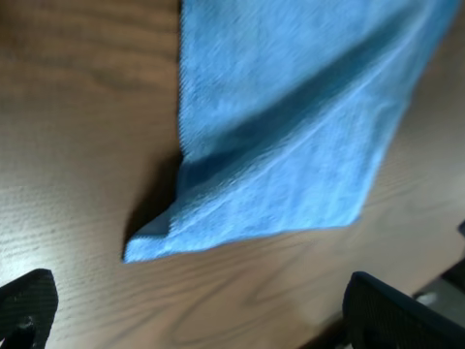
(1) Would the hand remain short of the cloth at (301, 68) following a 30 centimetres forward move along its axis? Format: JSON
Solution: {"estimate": false}
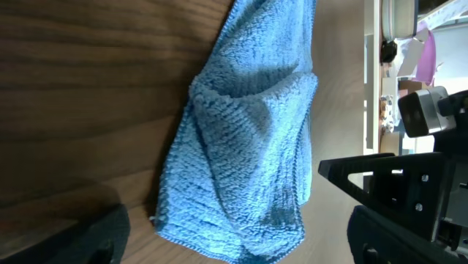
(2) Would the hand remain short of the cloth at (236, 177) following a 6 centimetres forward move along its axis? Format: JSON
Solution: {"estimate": false}
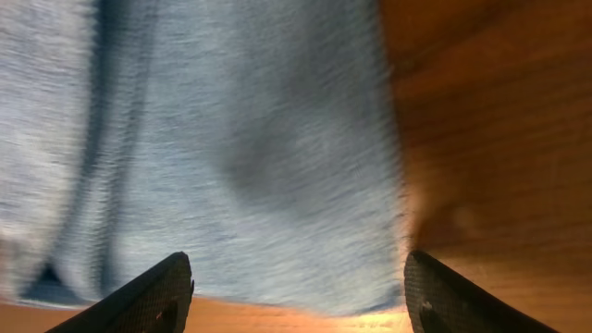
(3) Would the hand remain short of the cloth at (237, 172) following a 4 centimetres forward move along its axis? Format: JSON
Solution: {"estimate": false}
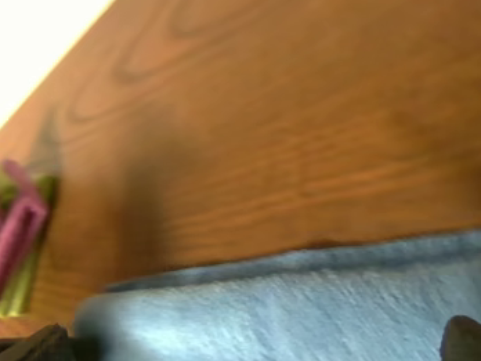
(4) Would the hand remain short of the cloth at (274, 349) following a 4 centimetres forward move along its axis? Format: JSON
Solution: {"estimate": true}
